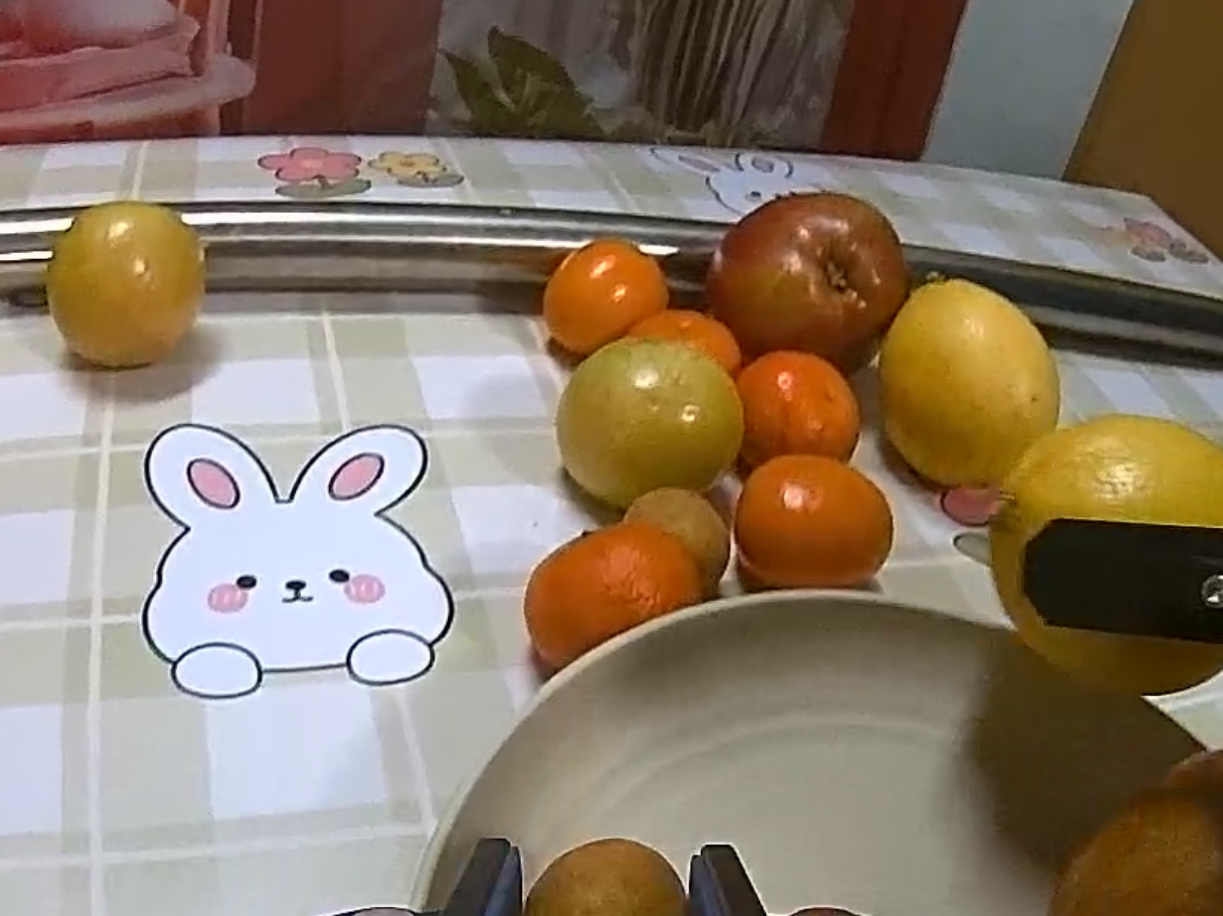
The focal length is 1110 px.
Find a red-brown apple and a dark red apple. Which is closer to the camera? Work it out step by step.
Red-brown apple: at (1216, 879), depth ≈ 16.3 cm
Dark red apple: at (810, 280), depth ≈ 31.0 cm
Comparison: 16.3 < 31.0
Closer: red-brown apple
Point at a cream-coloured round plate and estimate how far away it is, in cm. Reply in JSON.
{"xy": [769, 701], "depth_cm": 23.2}
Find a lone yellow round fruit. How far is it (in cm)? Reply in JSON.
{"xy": [125, 284], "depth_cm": 26.8}
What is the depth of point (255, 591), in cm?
24.2
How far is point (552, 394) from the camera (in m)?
0.320
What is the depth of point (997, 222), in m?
0.516
